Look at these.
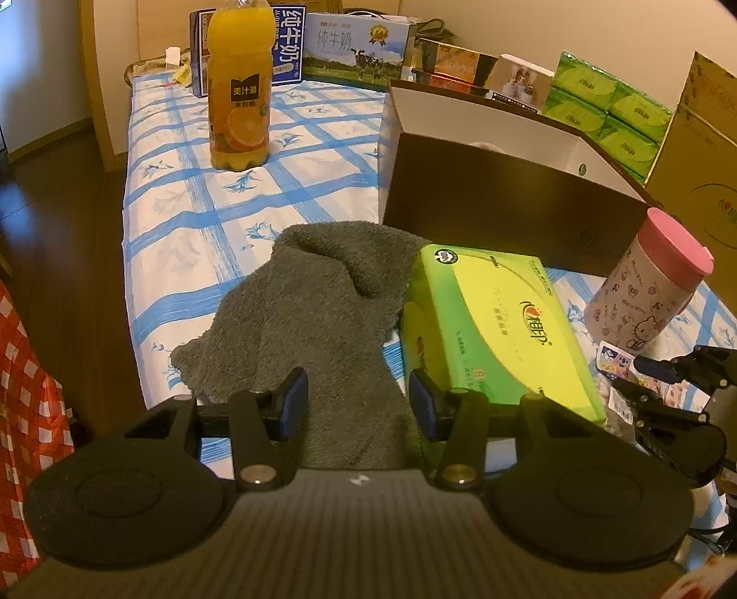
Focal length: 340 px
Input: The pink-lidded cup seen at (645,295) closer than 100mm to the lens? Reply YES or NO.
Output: NO
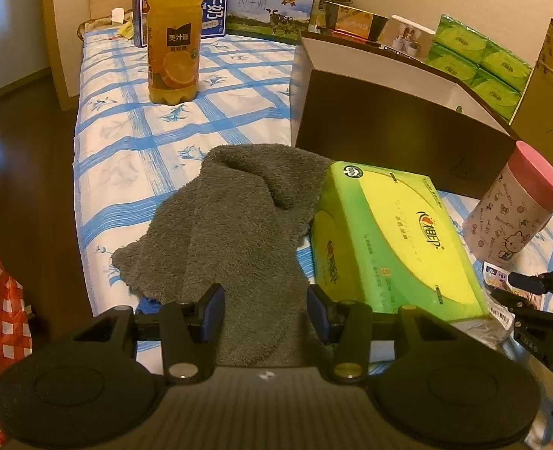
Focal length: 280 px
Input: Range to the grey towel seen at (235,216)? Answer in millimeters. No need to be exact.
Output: 202mm
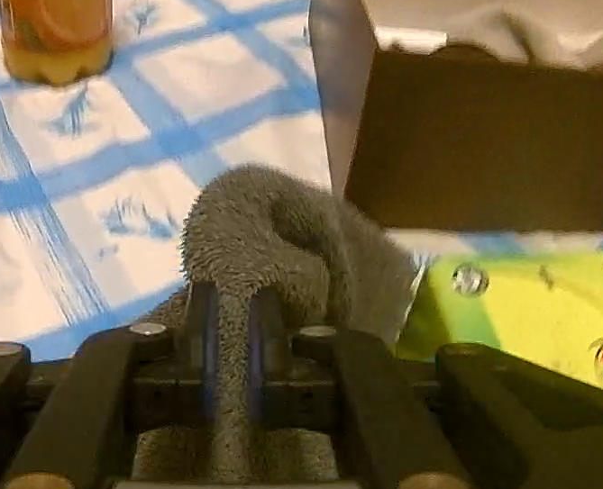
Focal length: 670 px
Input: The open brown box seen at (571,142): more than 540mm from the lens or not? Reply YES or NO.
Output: NO
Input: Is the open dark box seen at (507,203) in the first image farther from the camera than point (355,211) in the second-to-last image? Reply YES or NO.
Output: YES
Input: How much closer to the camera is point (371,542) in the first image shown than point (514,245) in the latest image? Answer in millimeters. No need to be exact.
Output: 353mm
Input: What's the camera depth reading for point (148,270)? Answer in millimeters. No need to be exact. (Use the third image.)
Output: 347mm
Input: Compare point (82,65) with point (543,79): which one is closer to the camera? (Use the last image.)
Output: point (543,79)
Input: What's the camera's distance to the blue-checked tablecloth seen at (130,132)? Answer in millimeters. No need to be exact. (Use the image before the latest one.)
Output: 327mm
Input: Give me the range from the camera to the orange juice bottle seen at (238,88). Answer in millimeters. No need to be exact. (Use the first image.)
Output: 346mm
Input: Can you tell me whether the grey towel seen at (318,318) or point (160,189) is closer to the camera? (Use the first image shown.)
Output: the grey towel seen at (318,318)
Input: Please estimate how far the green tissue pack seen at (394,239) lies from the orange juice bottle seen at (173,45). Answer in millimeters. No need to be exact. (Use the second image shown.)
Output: 385mm
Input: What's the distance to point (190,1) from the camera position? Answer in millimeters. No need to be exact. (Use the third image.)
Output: 565mm
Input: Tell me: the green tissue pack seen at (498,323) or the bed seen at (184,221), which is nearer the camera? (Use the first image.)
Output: the green tissue pack
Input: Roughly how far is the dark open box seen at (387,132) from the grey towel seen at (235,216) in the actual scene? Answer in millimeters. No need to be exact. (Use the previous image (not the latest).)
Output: 200mm
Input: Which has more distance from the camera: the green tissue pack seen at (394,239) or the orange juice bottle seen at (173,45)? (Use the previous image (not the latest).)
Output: the orange juice bottle
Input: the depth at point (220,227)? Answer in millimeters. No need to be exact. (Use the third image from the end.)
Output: 332mm
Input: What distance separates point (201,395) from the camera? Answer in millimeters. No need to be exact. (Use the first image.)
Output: 194mm
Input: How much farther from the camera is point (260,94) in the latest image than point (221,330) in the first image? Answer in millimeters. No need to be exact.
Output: 256mm
